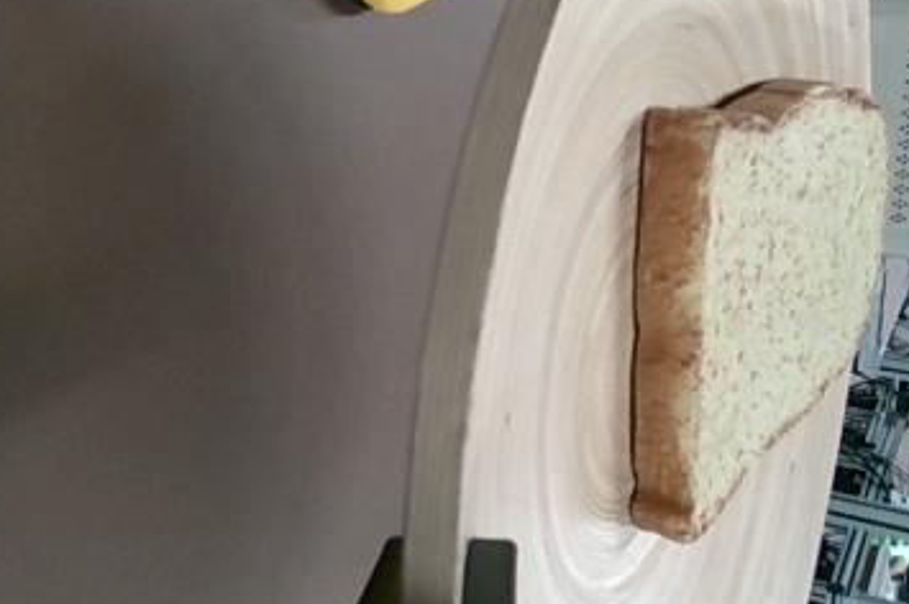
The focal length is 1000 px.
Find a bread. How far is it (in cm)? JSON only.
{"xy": [761, 185], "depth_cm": 25.5}
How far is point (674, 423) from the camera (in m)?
0.250
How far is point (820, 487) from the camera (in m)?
0.362
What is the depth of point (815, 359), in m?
0.312
